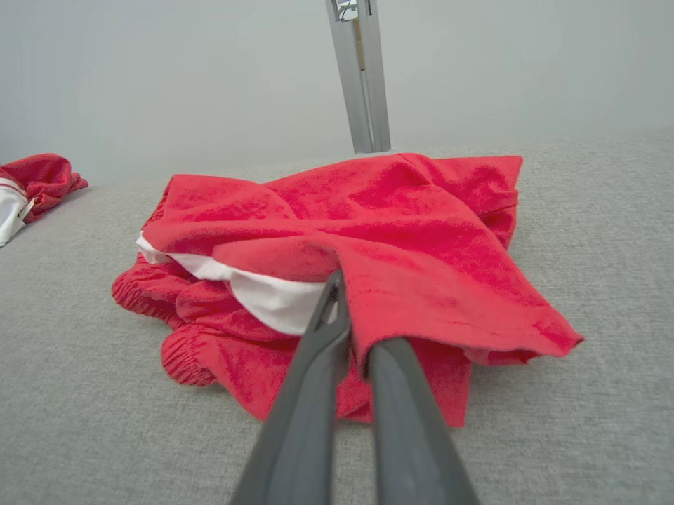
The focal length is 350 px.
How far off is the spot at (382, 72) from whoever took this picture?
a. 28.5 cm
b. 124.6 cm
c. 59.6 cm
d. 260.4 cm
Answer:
c.
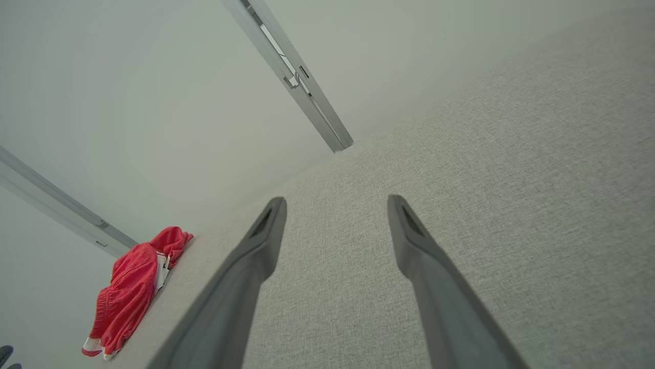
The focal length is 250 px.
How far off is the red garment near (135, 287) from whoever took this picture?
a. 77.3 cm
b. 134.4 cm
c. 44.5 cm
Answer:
c.
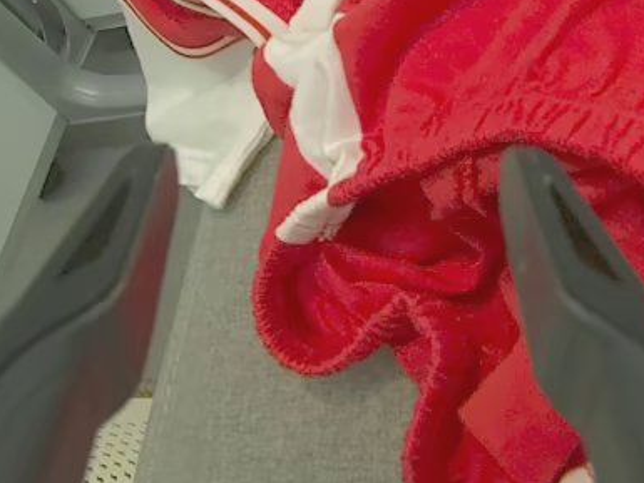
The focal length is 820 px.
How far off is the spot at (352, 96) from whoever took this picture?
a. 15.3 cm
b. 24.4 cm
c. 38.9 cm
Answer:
b.
